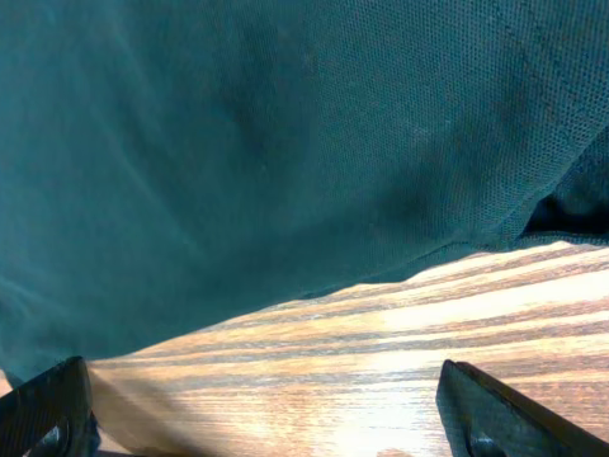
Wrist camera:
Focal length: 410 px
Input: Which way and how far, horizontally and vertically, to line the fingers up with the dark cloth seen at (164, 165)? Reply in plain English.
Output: Roughly 4.8 cm left and 2.2 cm up.
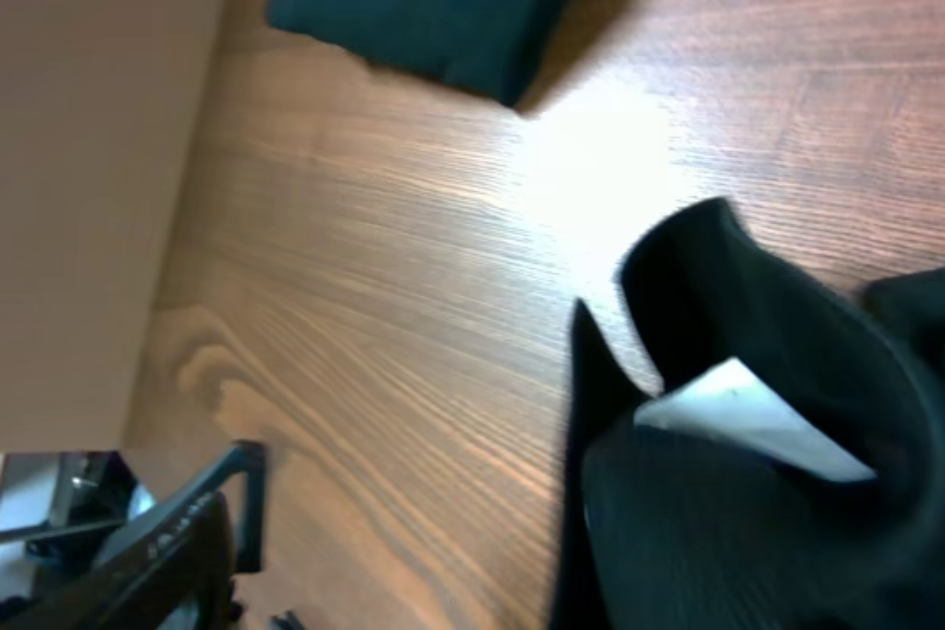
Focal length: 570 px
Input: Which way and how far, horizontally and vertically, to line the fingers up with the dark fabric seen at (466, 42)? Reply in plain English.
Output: Roughly 1.4 cm right and 7.8 cm up.
